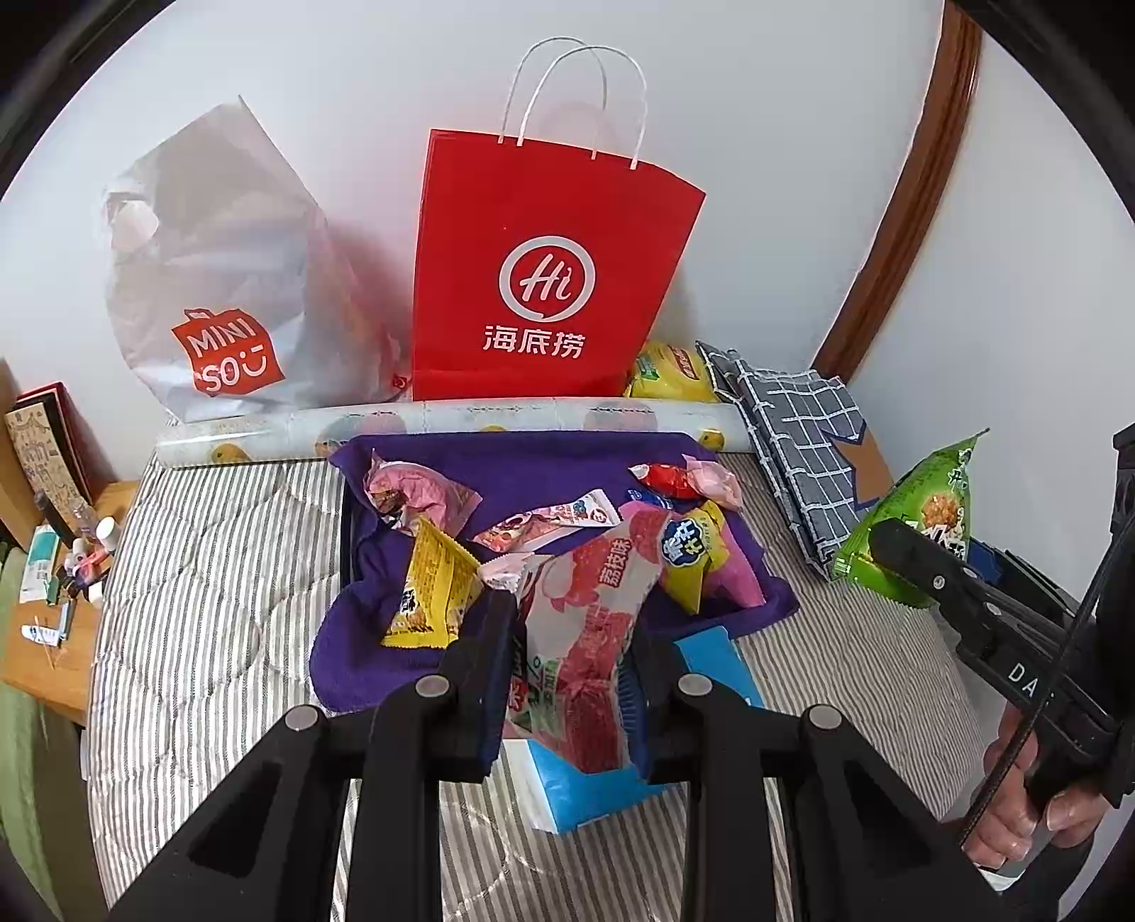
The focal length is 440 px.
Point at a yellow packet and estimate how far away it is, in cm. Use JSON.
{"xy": [426, 589], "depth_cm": 25.1}
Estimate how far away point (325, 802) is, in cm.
4.9
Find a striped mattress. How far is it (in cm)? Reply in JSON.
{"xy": [213, 603], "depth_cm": 24.4}
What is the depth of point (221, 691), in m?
0.207
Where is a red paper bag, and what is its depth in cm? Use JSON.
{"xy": [547, 276], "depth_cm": 34.3}
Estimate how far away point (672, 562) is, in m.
0.317
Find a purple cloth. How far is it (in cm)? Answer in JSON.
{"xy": [540, 460], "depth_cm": 40.0}
